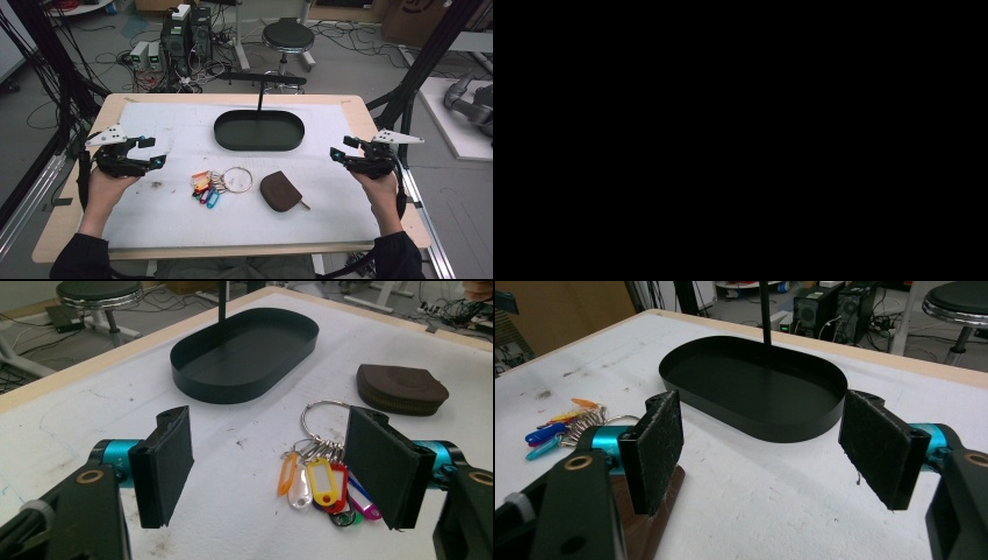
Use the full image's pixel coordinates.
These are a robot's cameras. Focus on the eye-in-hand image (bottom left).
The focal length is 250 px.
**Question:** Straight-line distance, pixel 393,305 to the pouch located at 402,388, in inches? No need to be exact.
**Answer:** 108 inches

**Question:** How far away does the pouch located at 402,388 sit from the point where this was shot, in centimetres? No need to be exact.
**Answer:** 33 centimetres

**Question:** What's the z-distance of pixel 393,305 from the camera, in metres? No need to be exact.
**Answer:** 2.49 metres

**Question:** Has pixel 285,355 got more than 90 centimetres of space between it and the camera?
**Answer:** No

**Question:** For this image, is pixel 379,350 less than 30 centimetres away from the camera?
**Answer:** No

